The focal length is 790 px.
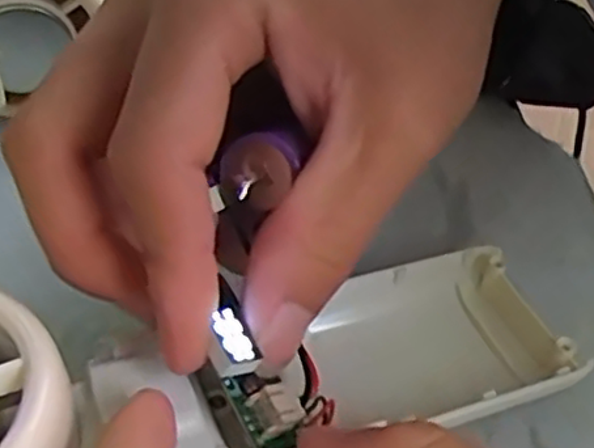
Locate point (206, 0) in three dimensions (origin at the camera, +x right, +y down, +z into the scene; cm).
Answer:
(-1.6, -4.0, 14.1)

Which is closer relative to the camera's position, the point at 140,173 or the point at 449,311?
the point at 140,173

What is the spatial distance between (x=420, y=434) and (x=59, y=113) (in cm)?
8.8

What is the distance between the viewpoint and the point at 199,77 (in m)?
0.142

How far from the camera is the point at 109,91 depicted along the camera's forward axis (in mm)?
154

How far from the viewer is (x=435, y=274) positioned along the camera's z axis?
0.664 feet

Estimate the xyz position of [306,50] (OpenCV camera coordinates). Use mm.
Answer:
(2, -34, 154)

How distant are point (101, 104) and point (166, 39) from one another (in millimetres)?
20

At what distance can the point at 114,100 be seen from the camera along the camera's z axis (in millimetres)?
155

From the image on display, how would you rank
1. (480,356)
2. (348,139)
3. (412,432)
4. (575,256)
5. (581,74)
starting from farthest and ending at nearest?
(581,74), (575,256), (480,356), (348,139), (412,432)

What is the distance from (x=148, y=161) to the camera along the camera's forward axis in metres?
0.140

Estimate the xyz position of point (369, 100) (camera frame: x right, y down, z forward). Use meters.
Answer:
(0.014, -0.025, 0.157)

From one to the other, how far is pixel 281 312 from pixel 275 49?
51 millimetres

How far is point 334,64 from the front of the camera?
0.513ft

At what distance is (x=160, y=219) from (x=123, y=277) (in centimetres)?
2.1

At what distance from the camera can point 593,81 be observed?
0.795 ft

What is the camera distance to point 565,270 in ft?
0.704

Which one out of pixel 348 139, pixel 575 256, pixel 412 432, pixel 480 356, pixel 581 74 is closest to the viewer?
pixel 412 432

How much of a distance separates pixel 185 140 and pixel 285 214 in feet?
0.084

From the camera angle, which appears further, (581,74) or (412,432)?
(581,74)

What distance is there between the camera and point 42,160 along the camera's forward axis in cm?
15.1

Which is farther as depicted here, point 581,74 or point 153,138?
point 581,74
